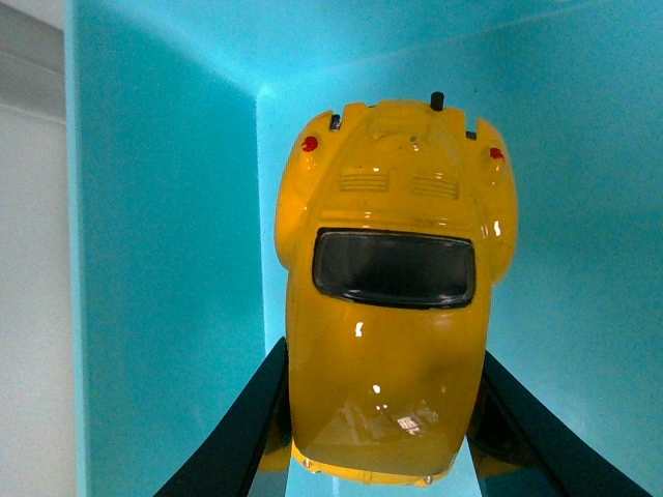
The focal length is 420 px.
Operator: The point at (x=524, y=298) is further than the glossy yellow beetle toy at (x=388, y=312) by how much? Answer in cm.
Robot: 10.9 centimetres.
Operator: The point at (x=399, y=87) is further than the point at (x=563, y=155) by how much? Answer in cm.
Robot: 2.6 centimetres.
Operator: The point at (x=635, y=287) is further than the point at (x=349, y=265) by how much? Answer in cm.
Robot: 9.2 centimetres.
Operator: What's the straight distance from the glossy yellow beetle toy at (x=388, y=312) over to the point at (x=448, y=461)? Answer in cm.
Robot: 3.1 centimetres.
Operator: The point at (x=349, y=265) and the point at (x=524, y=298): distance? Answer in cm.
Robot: 13.5 centimetres.
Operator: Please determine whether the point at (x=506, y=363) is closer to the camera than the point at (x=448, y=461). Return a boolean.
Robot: False
